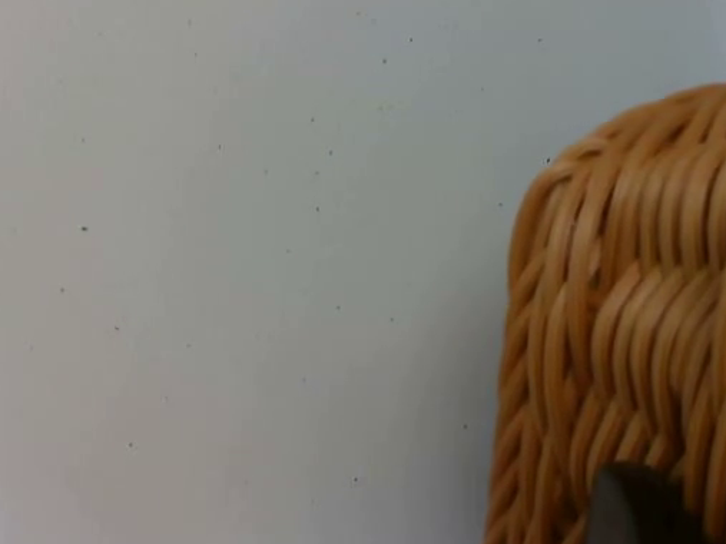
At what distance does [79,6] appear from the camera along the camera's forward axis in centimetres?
20.8

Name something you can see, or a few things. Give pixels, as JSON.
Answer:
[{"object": "woven wall", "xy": [668, 344]}]

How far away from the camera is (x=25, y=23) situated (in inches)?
7.92

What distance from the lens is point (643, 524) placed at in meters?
0.097

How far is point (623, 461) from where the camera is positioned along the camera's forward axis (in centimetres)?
11.9

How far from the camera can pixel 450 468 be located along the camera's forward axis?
30.2cm

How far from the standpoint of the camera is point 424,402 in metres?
0.292

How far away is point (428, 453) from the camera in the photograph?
29.6 centimetres

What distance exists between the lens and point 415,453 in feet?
0.956
